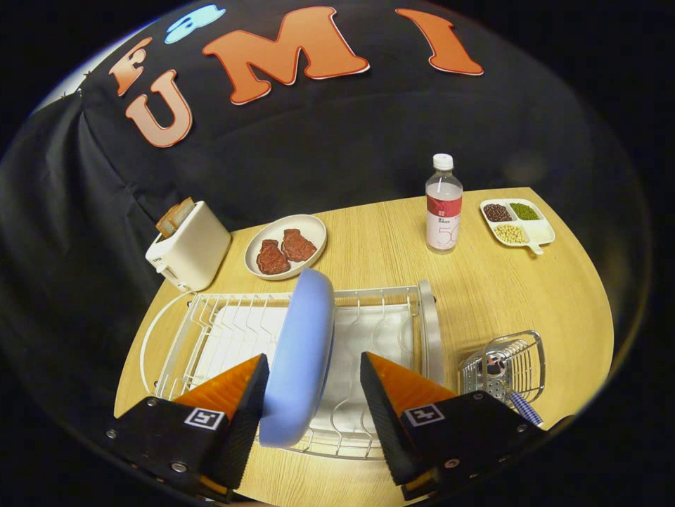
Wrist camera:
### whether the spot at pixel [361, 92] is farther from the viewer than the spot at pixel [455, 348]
yes

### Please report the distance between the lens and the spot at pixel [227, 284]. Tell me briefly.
It's roughly 465 mm from the lens.

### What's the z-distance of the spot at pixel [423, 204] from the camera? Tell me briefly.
That's 504 mm.

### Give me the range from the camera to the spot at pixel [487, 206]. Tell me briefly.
It's roughly 418 mm from the lens.

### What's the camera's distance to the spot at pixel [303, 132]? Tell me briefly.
The camera is 477 mm from the spot at pixel [303, 132].

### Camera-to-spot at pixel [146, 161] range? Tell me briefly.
Looks like 524 mm.

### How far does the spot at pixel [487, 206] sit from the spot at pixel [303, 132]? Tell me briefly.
They're about 461 mm apart.

